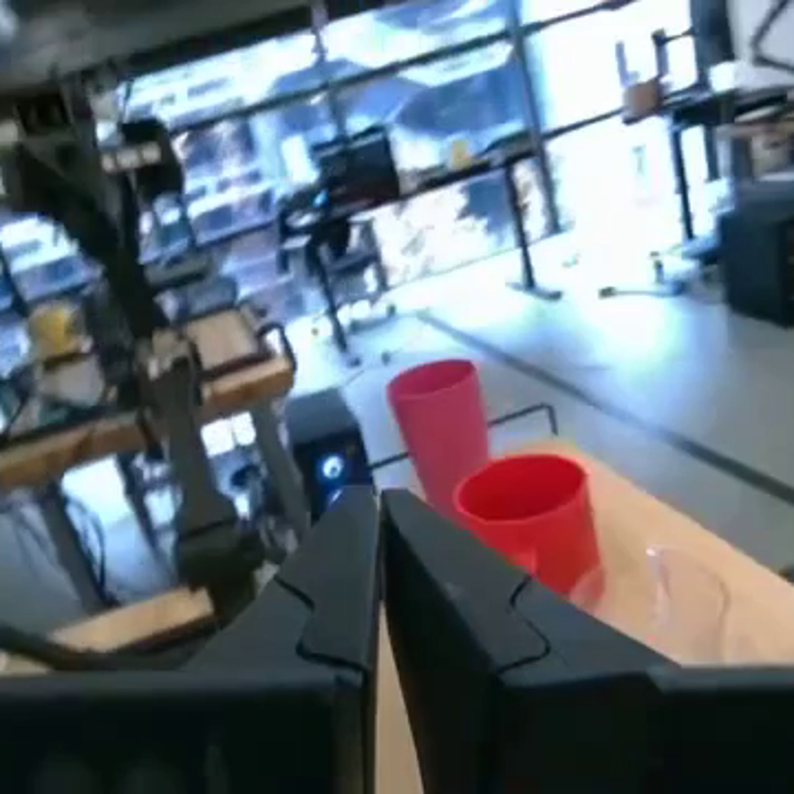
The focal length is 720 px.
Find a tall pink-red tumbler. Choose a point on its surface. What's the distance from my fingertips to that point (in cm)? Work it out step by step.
Where the fingertips would meet: pixel (394, 519), depth ≈ 10.9 cm
Tall pink-red tumbler: pixel (433, 393), depth ≈ 55.9 cm
Forward = object depth − fingertip depth = 55.9 − 10.9 = 45.0 cm
Right of the fingertips ≈ 7.4 cm
Down from the fingertips ≈ -2.1 cm
Total distance = √(forward² + right² + down²) = √(45.0² + 7.4² + (-2.1)²) = 45.7 cm
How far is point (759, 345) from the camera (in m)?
3.095
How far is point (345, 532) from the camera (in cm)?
8.8
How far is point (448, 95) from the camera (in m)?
4.491
